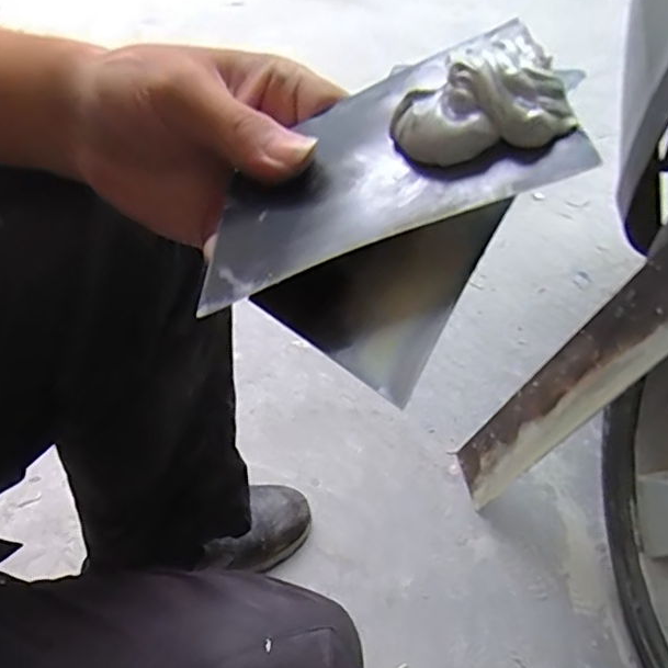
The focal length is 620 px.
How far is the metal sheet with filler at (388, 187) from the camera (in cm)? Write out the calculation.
Edge pixels: (198, 301), (597, 149)
Real size ≈ 14.1 cm
Apparent size = √((597 - 198)² + (301 - 149)²) = 427 px
Distance from the camera = focal length · real size / apparent size = 620 · 14.1 / 427 = 20.5 cm
